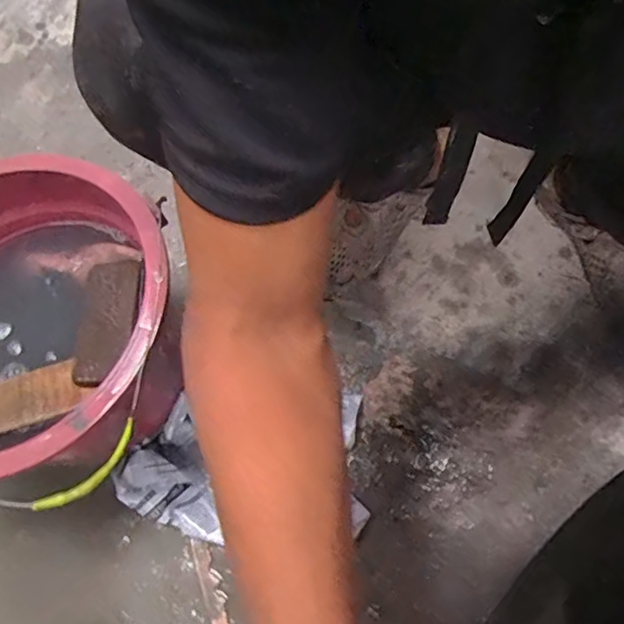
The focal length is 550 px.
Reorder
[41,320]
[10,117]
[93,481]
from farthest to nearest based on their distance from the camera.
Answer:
[10,117], [41,320], [93,481]

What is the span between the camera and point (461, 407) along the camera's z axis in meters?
0.584

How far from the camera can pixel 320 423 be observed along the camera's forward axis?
27.5 cm

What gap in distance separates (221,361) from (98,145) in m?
0.623

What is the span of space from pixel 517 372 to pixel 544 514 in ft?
0.471

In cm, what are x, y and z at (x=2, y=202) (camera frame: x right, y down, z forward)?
(-29.1, -10.3, 51.9)

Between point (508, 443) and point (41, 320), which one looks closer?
point (41, 320)

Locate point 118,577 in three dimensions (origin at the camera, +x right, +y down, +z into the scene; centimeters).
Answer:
(-19.5, 26.8, 55.7)

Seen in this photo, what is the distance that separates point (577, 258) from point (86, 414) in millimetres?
544

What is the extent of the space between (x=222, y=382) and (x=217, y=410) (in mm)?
13

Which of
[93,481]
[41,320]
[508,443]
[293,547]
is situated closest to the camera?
[293,547]

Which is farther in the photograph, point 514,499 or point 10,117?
point 10,117

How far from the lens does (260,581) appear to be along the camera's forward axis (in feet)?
0.829

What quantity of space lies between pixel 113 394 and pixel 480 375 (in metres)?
0.379

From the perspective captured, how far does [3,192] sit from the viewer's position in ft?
1.682

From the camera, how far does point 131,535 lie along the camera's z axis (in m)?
0.571

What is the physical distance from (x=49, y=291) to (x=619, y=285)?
575 millimetres

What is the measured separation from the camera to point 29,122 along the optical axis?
801mm

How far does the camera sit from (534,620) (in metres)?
0.346

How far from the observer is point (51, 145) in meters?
0.768

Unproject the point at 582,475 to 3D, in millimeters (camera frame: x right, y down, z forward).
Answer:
(268, 162, 547)

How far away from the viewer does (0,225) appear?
53.8 cm
